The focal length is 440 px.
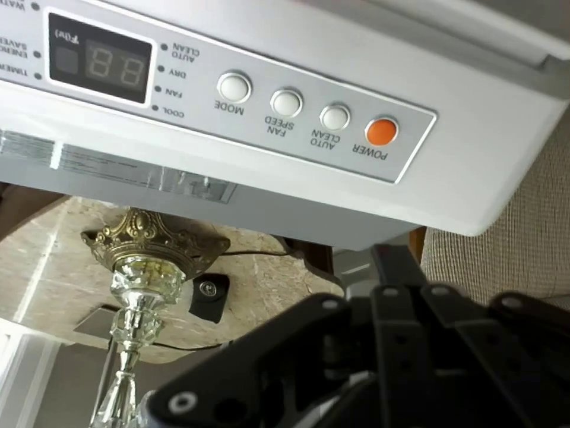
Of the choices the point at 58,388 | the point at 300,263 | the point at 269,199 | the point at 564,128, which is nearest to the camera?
the point at 269,199

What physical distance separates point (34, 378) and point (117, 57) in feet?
4.154

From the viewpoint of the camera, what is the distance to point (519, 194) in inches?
23.92

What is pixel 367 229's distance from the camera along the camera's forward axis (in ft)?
1.105

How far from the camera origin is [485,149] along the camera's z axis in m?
0.234

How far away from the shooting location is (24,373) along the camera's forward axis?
1188mm

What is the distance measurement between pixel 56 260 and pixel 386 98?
30.62 inches

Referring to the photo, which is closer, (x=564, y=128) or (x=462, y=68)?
(x=462, y=68)

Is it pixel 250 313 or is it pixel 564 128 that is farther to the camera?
pixel 250 313

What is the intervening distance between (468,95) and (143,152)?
0.166 metres

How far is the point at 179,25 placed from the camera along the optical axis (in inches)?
7.32

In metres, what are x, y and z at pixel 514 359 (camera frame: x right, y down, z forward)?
(0.048, 0.030, 0.087)

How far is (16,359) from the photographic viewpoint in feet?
3.913

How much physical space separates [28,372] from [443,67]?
4.380 ft

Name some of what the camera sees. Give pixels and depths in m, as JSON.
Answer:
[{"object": "orange power button", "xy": [382, 132], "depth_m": 0.222}, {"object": "display", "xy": [102, 59], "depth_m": 0.194}]

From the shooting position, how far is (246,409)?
86mm

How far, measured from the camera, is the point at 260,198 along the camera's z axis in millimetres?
305

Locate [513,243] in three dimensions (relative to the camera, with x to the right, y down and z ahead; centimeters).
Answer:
(32.2, 4.1, 59.3)
